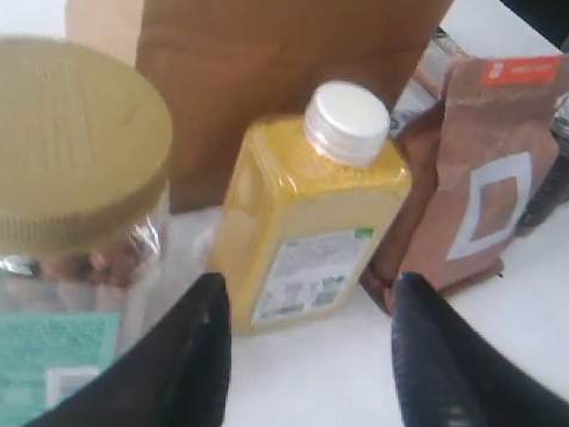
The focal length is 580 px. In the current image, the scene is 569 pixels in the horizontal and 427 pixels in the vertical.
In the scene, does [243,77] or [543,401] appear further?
[243,77]

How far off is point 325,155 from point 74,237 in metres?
0.12

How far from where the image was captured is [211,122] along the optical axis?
1.110 feet

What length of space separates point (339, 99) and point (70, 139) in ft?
0.41

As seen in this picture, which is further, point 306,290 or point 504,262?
point 504,262

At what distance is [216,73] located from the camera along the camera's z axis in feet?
1.02

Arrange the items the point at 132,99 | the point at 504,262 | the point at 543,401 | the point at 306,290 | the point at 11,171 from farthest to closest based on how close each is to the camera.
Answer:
the point at 504,262 → the point at 306,290 → the point at 132,99 → the point at 11,171 → the point at 543,401

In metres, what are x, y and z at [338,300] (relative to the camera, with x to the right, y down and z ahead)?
(0.033, 0.053, 0.365)

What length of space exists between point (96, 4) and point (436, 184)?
0.22 metres

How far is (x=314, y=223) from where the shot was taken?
0.29 meters

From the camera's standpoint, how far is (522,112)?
350 mm

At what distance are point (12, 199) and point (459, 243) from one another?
0.866 feet

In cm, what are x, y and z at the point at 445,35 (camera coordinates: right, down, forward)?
(18.6, -20.5, 65.1)

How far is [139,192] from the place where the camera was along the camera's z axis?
20.3 cm

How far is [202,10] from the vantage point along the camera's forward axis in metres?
0.28

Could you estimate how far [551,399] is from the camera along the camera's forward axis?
0.08m

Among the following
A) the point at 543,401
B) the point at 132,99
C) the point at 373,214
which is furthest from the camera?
the point at 373,214

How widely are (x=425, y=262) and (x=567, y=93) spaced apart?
14.4 cm

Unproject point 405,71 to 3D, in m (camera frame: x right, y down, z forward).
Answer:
(0.083, -0.097, 0.388)

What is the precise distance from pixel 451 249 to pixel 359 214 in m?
0.10

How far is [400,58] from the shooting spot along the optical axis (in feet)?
1.22

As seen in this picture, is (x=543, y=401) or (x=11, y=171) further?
(x=11, y=171)

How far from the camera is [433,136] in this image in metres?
0.32
